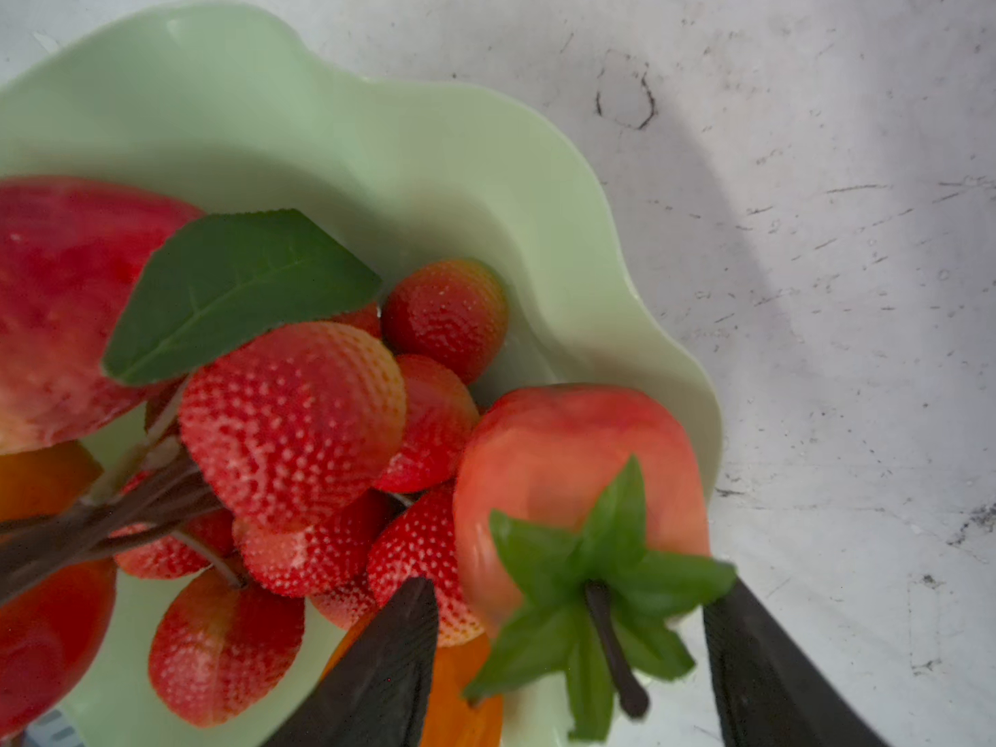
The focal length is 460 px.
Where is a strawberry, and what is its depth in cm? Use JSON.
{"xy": [447, 308], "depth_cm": 14.0}
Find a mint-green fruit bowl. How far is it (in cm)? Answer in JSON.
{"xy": [194, 104], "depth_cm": 10.9}
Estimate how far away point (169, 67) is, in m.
0.103
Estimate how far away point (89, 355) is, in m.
0.100
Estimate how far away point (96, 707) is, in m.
0.152
